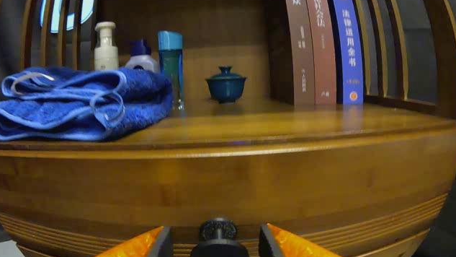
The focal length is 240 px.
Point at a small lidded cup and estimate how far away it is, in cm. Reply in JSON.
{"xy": [225, 84], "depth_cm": 37.1}
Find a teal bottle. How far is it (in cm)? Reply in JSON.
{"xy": [171, 64], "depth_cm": 34.7}
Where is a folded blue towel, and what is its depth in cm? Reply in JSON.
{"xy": [81, 103], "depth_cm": 16.3}
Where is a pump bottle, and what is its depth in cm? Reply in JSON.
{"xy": [105, 46], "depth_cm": 34.2}
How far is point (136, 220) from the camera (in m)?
0.14
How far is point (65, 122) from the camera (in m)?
0.16
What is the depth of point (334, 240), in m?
0.15
